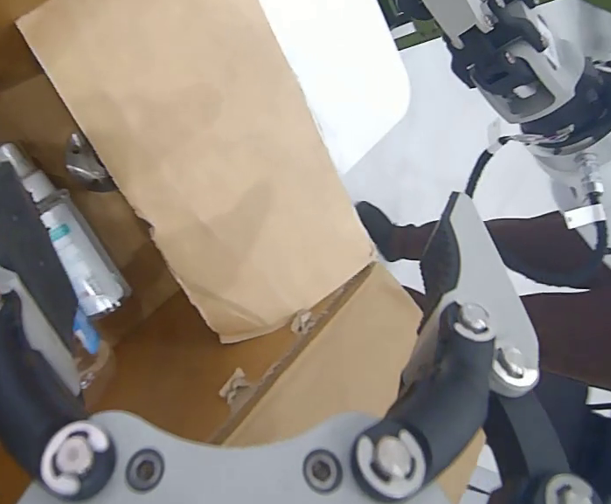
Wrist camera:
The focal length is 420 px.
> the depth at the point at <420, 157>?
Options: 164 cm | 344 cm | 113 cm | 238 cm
164 cm
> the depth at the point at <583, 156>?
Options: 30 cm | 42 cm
30 cm
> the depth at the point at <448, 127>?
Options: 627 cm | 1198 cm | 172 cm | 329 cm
172 cm
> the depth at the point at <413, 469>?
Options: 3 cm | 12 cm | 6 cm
6 cm
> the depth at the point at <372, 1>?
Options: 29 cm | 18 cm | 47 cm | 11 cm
47 cm
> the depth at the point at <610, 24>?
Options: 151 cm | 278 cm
278 cm
